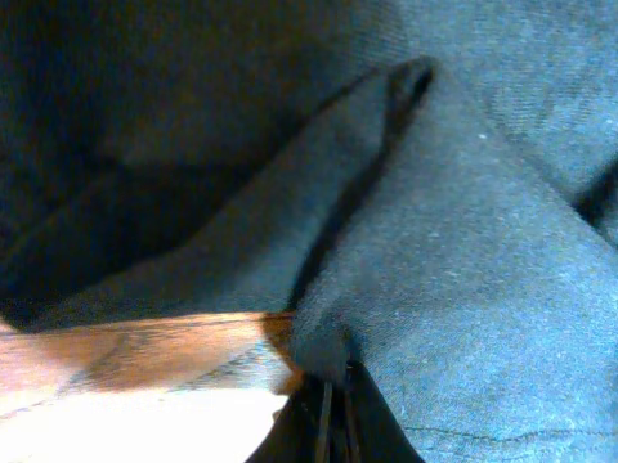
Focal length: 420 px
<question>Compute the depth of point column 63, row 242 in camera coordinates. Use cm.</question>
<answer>7.5 centimetres or so.</answer>
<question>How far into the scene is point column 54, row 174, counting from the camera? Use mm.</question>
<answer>Point column 54, row 174 sits about 71 millimetres away.</answer>
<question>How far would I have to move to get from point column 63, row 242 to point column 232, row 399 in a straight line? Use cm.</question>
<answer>Somewhere around 4.7 centimetres.</answer>
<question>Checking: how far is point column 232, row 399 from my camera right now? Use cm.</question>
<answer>Maybe 9.4 centimetres.</answer>
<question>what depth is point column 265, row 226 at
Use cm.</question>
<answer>The camera is 8.0 centimetres from point column 265, row 226.</answer>
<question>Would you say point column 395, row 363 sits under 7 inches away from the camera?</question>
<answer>yes</answer>
